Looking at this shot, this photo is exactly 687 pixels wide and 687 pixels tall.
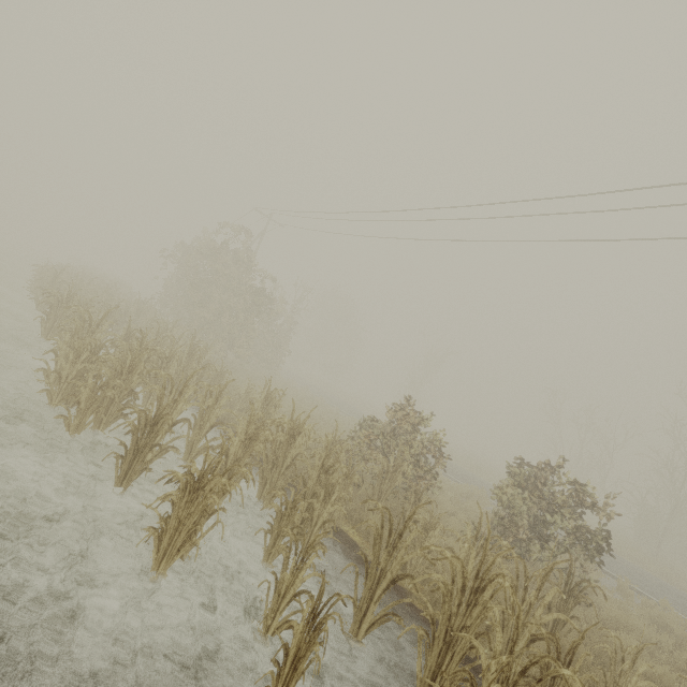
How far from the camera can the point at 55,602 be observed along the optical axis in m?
3.11

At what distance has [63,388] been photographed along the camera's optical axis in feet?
21.0

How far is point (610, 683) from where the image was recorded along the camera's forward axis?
437 centimetres

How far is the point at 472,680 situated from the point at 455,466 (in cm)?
2097

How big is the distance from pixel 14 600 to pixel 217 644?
182cm

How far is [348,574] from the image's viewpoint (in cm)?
550

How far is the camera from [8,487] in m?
4.20

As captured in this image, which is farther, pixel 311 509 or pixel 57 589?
pixel 311 509

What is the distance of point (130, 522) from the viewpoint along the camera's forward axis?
4566 mm

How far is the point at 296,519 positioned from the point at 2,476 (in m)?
3.76

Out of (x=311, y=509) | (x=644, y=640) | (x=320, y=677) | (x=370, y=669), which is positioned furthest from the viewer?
(x=644, y=640)

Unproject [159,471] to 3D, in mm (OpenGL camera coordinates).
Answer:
(-3289, -2292, -6137)

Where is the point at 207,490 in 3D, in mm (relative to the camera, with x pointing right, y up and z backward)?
(-1637, -1766, -4141)

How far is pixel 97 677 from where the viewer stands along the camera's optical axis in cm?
270

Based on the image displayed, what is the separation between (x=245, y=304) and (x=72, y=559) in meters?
16.4

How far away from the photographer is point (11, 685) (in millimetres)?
2422

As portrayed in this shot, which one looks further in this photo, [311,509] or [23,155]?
[23,155]

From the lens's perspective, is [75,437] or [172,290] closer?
[75,437]

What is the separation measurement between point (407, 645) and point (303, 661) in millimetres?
2462

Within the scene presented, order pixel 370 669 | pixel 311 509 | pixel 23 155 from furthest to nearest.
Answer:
1. pixel 23 155
2. pixel 311 509
3. pixel 370 669

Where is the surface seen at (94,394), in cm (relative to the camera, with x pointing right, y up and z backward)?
(-420, -86, -580)

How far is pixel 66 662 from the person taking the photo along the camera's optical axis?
270 cm
